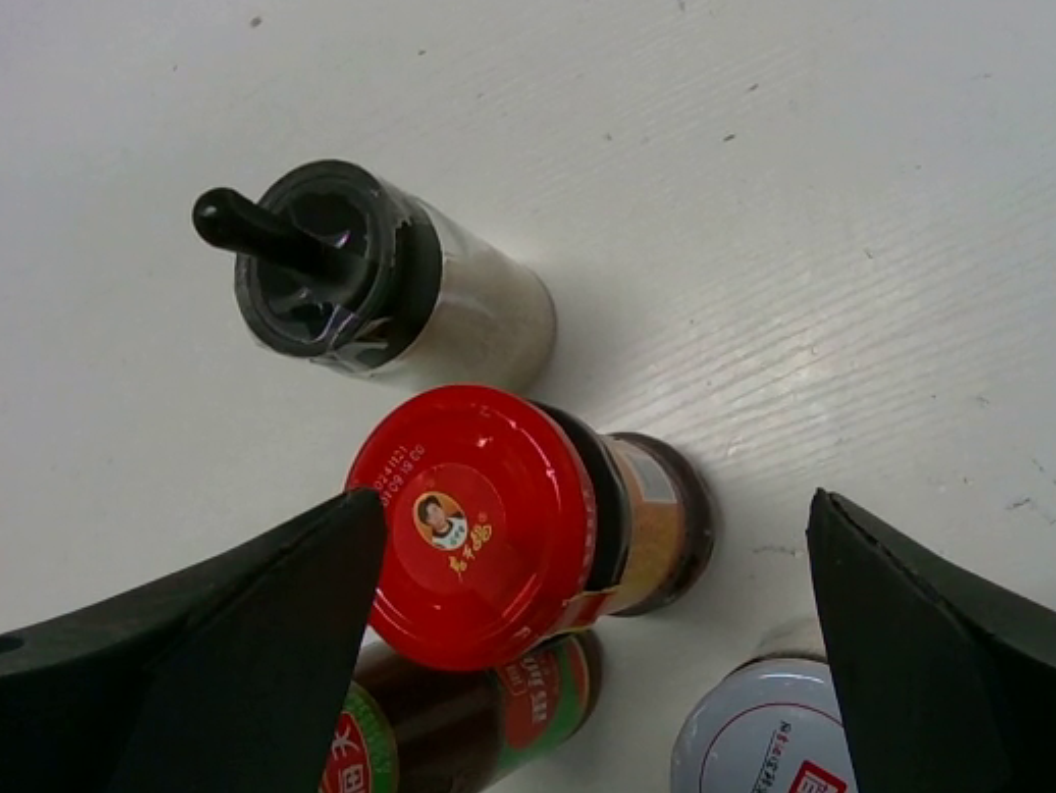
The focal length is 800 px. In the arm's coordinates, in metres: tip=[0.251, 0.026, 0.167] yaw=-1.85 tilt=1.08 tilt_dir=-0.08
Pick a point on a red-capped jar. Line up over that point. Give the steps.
Red-capped jar: pixel (535, 522)
Spot straight below the gripper: (759, 531)
Offset right in the image ≈ -0.023 m
Offset up in the image ≈ -0.001 m
Image right, in the arm's axes = (cos(yaw), sin(yaw)) = (cos(-1.85), sin(-1.85)) = (-0.276, -0.961)
Image up, in the arm's axes = (-sin(yaw), cos(yaw)) = (0.961, -0.276)
Move = offset right × image right + offset up × image up = -0.023 × (-0.276, -0.961) + (-0.001) × (0.961, -0.276) = (0.005, 0.022) m
New position = tip + move = (0.251, 0.026) + (0.005, 0.022) = (0.256, 0.048) m
Length of the move = √(0.005² + 0.022²) = 0.023 m
Lined up before the move (within 0.02 m)? 0.023 ≥ 0.02, so no
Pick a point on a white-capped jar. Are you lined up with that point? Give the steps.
White-capped jar: pixel (761, 781)
Spot straight below the gripper: (759, 531)
Offset right in the image ≈ 0.018 m
Offset up in the image ≈ -0.062 m
Image right, in the arm's axes = (cos(yaw), sin(yaw)) = (cos(-1.85), sin(-1.85)) = (-0.276, -0.961)
Image up, in the arm's axes = (-sin(yaw), cos(yaw)) = (0.961, -0.276)
Move = offset right × image right + offset up × image up = 0.018 × (-0.276, -0.961) + (-0.062) × (0.961, -0.276) = (-0.065, 0.000) m
New position = tip + move = (0.251, 0.026) + (-0.065, 0.000) = (0.186, 0.026) m
Length of the move = √((-0.065)² + 0.000²) = 0.065 m
Lined up (within 0.02 m)? 0.065 ≥ 0.02, so no
